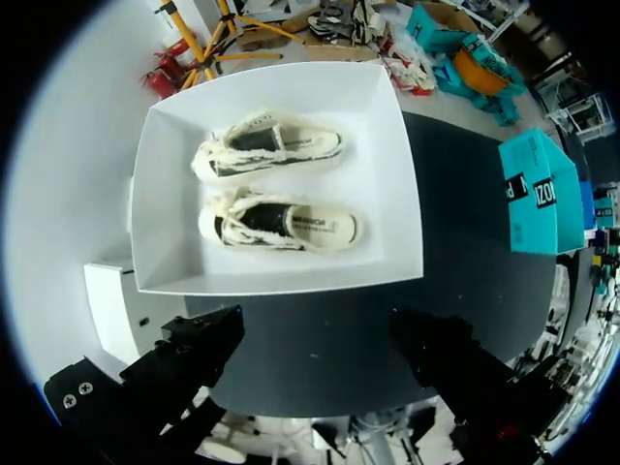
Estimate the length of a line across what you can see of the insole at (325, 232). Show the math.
True size ≈ 6.2 cm
Edges: (325, 206), (325, 247)
Size in the image = 247 - 206 = 41 px
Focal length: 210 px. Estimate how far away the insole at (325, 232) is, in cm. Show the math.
Distance from the camera = focal length · true size / size in the image = 210 · 6.2 / 41 = 31.8 cm
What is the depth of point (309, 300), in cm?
34.5
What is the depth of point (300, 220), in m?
0.32
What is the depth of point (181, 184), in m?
0.31
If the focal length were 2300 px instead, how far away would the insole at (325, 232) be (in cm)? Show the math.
Distance from the camera = focal length · true size / size in the image = 2300 · 6.2 / 41 = 347.8 cm
